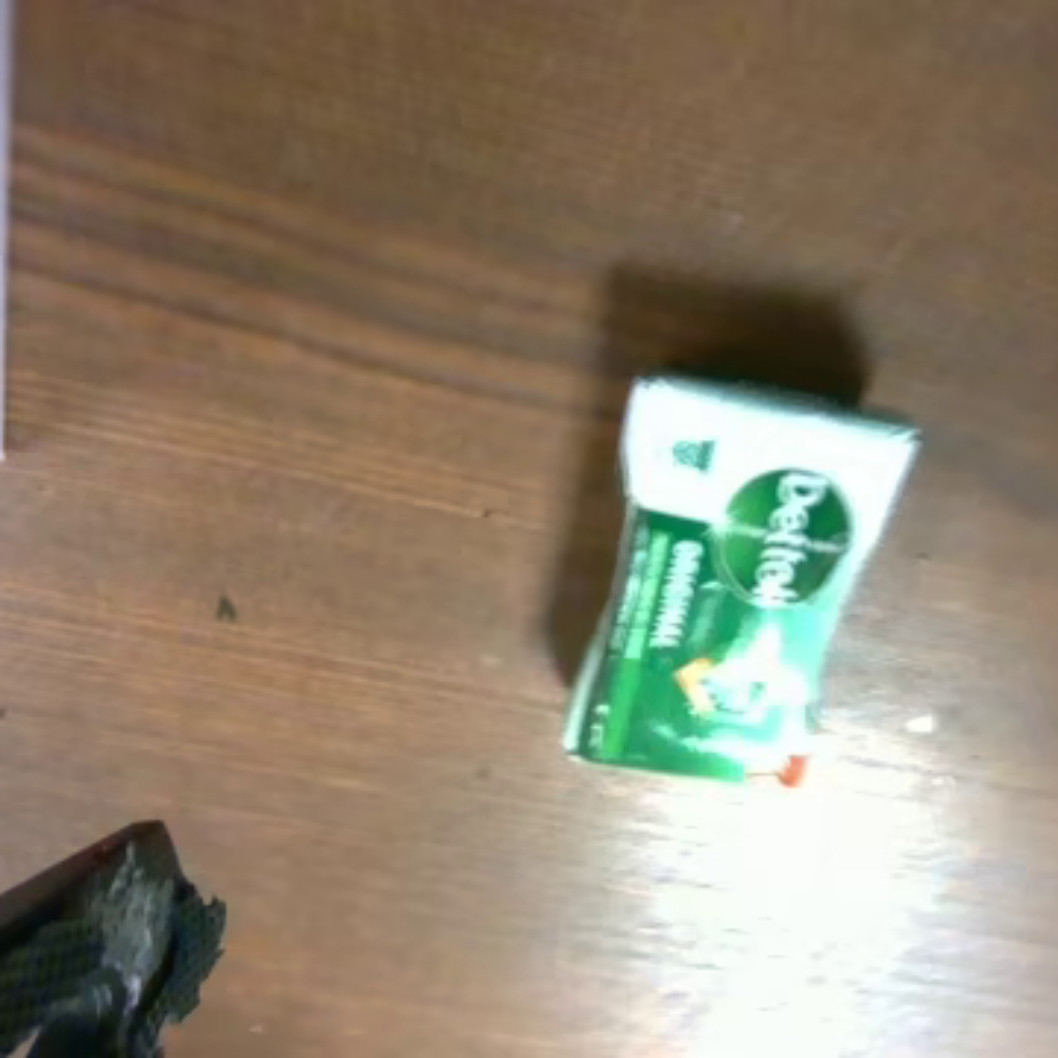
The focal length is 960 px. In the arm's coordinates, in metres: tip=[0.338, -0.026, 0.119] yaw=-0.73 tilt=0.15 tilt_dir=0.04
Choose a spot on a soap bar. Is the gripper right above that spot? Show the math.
Soap bar: at (762, 471)
Spot straight below the gripper: (584, 498)
Error right in the picture ≈ 0.033 m
Error up in the picture ≈ 0.014 m
Picture right, in the arm's axes = (cos(yaw), sin(yaw)) = (cos(-0.73), sin(-0.73)) = (0.745, -0.667)
Picture up, in the arm's axes = (-sin(yaw), cos(yaw)) = (0.667, 0.745)
Move = error right × picture right + error up × picture up = 0.033 × (0.745, -0.667) + 0.014 × (0.667, 0.745) = (0.034, -0.012) m
New position = tip + move = (0.338, -0.026) + (0.034, -0.012) = (0.372, -0.038) m
Length of the move = √(0.034² + (-0.012)²) = 0.036 m
Lined up (within 0.02 m)? 0.036 ≥ 0.02, so no
